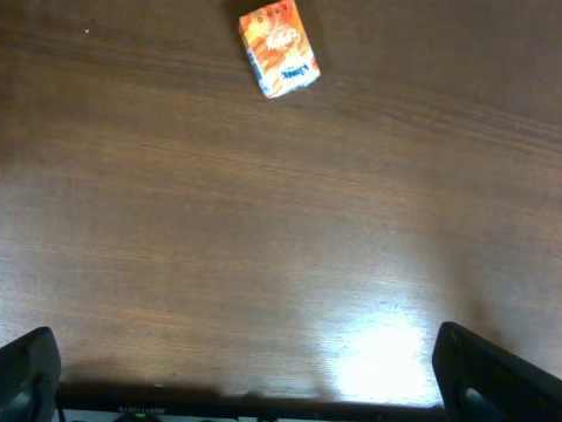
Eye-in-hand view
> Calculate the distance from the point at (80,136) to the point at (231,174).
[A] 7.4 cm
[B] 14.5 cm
B
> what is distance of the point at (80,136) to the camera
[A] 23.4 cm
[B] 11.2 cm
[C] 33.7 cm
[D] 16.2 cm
C
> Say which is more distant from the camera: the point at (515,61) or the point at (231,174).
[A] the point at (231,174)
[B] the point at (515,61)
B
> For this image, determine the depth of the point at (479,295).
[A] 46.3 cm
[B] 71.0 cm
A
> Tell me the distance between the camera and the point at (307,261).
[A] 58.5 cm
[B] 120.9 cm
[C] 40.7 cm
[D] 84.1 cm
C
